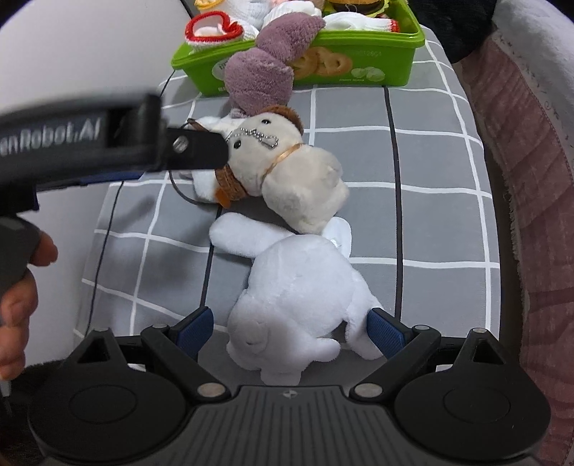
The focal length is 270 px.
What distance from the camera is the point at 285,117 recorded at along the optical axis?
6.09 inches

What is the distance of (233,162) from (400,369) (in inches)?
5.35

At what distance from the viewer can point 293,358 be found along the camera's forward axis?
4.42 inches

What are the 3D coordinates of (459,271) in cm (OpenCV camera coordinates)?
(11.2, 1.8, 15.1)

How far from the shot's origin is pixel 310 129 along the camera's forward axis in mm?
210

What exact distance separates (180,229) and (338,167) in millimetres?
138

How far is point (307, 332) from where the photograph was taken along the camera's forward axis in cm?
11.5

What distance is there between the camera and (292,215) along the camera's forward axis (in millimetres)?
147

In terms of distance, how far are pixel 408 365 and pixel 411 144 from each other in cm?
17.9

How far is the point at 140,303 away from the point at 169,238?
6.2 cm

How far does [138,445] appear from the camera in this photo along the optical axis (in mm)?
33

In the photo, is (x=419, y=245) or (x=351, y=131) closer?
(x=419, y=245)

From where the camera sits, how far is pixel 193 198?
0.215 m

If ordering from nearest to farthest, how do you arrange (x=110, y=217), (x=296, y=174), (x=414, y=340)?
(x=414, y=340) < (x=296, y=174) < (x=110, y=217)

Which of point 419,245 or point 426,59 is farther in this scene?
point 426,59

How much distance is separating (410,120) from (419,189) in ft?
0.229

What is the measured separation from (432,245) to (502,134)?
0.272m

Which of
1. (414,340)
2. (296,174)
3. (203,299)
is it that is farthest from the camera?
(203,299)

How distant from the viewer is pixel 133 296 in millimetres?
199

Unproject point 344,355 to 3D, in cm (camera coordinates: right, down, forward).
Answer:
(3.4, 6.9, 15.3)

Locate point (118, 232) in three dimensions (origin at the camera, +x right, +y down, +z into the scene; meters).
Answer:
(-0.177, -0.013, 0.230)

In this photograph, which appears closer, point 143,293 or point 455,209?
point 455,209

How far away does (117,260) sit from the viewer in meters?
0.216
